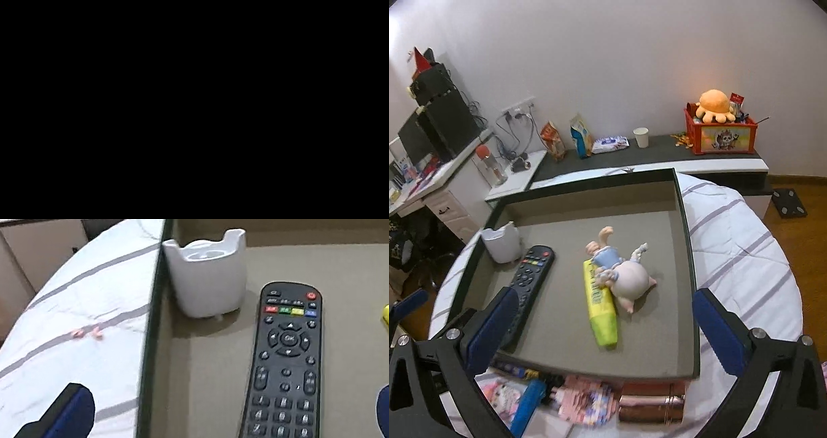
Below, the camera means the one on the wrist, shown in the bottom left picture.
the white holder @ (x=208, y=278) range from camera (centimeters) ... 21.8
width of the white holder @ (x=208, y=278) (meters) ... 0.050
